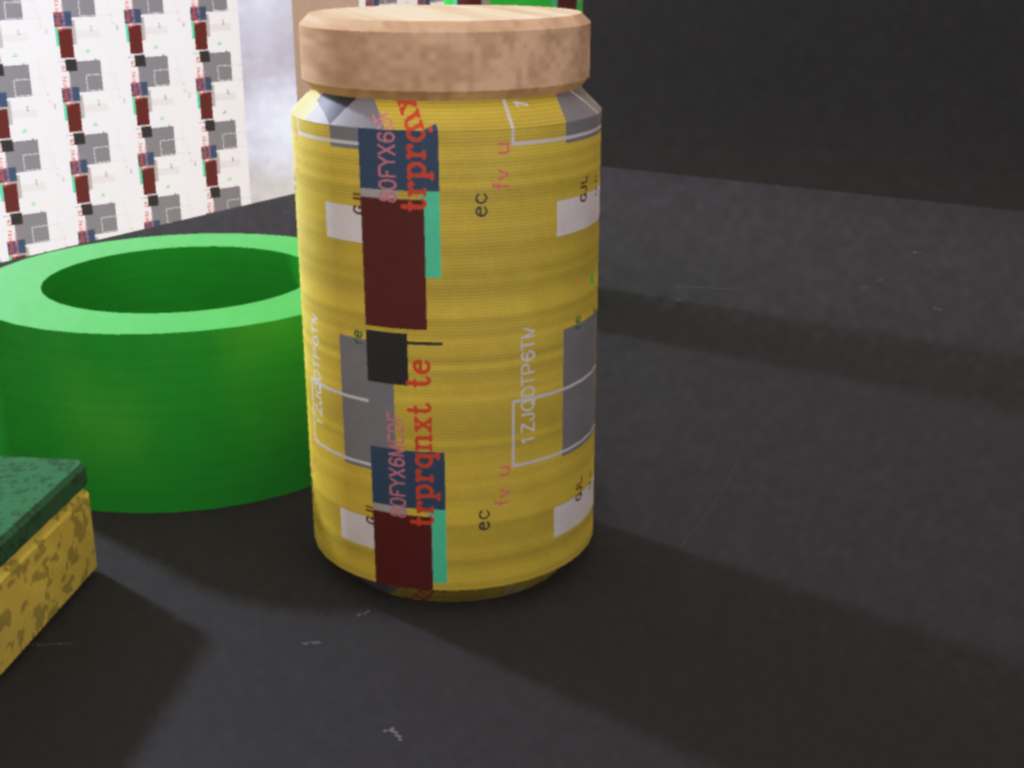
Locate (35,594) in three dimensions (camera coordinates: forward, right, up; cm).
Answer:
(27.2, -9.9, -4.4)

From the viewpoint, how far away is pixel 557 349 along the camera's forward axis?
0.275m

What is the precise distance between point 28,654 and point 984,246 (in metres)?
0.488

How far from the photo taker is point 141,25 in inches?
128.48

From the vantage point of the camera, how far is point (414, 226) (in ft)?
0.843

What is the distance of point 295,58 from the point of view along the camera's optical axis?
212.8cm

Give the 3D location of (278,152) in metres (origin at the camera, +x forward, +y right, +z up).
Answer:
(2.203, -0.394, 0.391)

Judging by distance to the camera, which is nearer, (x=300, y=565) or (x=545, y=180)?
(x=545, y=180)

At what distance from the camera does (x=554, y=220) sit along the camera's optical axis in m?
0.265

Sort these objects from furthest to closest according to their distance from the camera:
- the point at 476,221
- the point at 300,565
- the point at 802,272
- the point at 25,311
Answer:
1. the point at 802,272
2. the point at 25,311
3. the point at 300,565
4. the point at 476,221

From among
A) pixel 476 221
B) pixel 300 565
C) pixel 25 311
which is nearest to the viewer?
pixel 476 221

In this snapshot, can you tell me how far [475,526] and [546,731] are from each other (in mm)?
51

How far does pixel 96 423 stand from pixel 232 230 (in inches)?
13.24

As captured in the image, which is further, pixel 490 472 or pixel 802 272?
pixel 802 272

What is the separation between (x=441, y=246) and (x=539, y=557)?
0.075 meters

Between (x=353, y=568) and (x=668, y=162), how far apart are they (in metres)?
0.611

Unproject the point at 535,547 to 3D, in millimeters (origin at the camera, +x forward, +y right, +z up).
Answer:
(286, 5, -36)

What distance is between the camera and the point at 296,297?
0.351 meters

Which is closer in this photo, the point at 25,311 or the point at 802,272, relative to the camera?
the point at 25,311

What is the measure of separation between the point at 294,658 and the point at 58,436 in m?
0.105

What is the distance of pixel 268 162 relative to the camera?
7.292 ft

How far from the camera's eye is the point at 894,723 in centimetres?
24.6

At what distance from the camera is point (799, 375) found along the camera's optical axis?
0.438 metres
